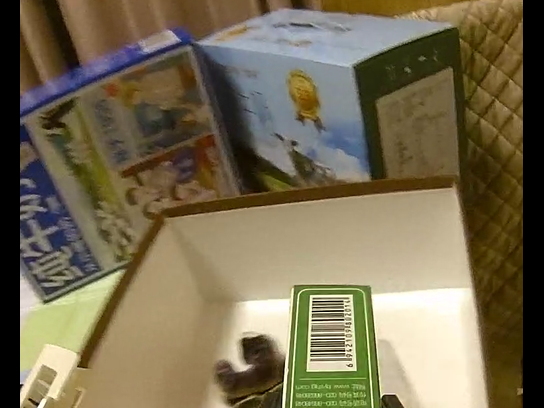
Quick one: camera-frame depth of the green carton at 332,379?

Estimated at 127 mm.

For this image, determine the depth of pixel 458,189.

It's 352 mm away.

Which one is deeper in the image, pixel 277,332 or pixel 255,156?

Pixel 255,156.

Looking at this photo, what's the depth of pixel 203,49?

About 548 mm.

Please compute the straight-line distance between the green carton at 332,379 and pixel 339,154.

Around 314 mm.

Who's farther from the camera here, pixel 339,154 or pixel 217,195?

Pixel 217,195 is more distant.

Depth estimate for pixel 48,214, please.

About 512 mm.

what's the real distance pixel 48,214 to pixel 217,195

Looks like 195 mm.

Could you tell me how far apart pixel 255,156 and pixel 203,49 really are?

Straight line: 139 mm.

